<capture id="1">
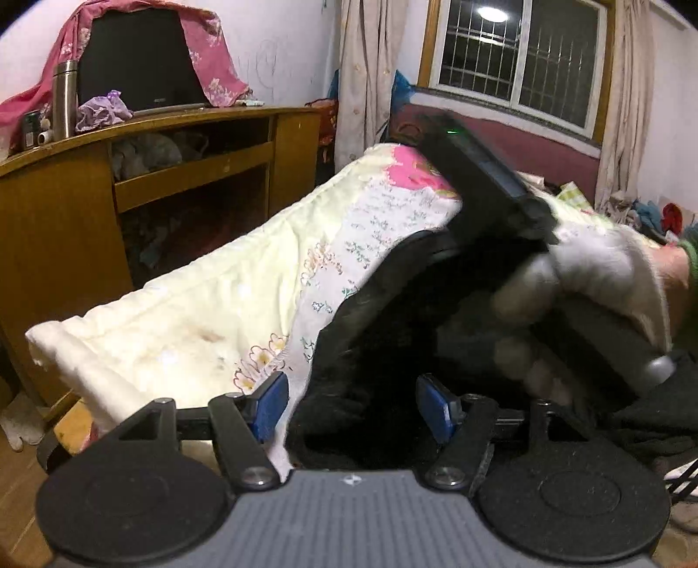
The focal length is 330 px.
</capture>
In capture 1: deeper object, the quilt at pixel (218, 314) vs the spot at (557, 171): the spot at (557, 171)
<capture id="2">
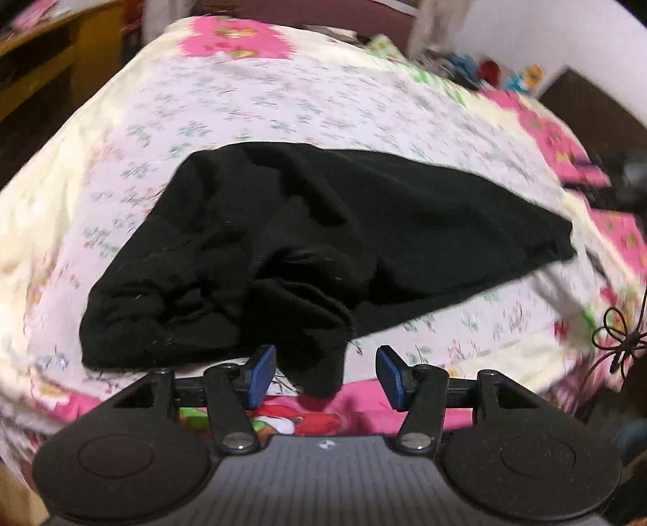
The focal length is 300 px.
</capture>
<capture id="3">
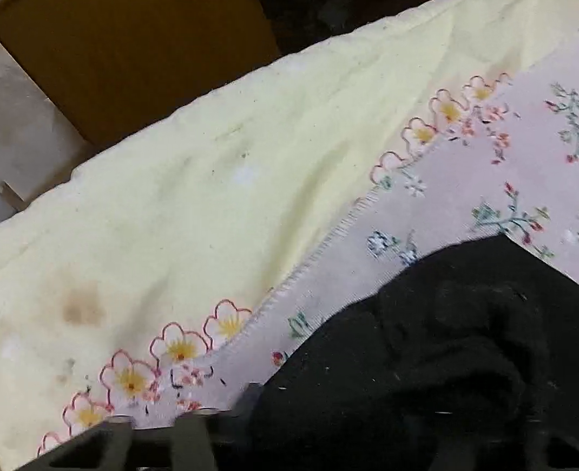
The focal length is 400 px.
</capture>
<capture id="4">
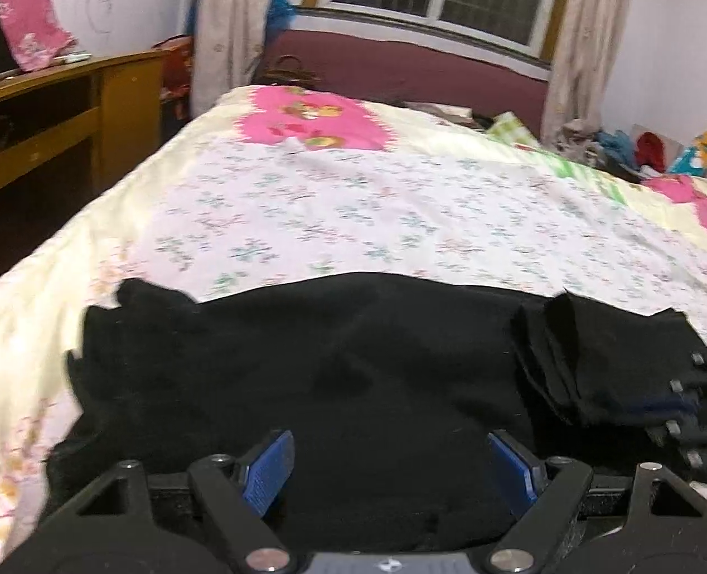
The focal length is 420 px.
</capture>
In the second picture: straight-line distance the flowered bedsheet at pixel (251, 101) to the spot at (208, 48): 403 millimetres
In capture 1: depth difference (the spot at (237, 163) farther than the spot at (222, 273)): 577 millimetres
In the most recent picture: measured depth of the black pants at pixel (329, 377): 238 millimetres
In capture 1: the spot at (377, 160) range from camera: 912 millimetres
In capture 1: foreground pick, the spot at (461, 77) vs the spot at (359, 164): the spot at (359, 164)
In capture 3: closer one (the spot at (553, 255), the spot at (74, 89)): the spot at (553, 255)
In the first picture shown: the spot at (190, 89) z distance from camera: 879 millimetres
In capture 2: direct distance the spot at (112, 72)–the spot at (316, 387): 1372 millimetres
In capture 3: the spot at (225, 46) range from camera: 611 millimetres
